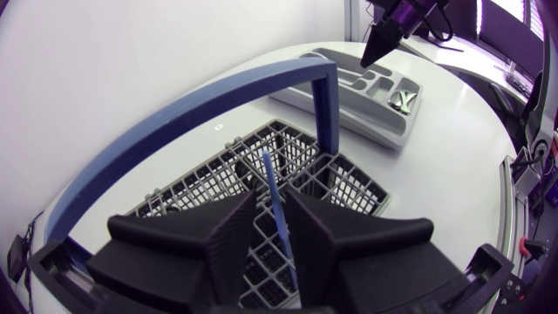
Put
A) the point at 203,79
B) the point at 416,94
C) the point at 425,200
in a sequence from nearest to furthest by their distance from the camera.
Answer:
the point at 425,200 < the point at 416,94 < the point at 203,79

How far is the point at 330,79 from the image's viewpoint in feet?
0.386

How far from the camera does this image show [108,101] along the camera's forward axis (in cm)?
42.4

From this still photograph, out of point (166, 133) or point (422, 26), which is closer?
point (166, 133)

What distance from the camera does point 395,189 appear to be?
255mm

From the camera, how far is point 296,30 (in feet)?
2.745

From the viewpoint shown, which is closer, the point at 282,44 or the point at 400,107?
the point at 400,107

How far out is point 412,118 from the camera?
31.7 centimetres

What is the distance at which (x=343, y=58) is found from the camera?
21.04 inches

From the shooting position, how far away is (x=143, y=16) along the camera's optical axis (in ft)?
1.278

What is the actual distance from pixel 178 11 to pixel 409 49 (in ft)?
3.491

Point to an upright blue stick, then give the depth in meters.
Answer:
[275, 194], 0.111 meters

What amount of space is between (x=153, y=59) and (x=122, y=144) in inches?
22.35

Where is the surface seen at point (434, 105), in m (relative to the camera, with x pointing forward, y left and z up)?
(0.387, -0.437, 0.099)

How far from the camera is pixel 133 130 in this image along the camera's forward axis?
7.0 centimetres

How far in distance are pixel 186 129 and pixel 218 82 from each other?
27 mm

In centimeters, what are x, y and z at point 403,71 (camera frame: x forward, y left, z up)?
(53.1, -44.9, 23.8)

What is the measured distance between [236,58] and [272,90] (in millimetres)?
689
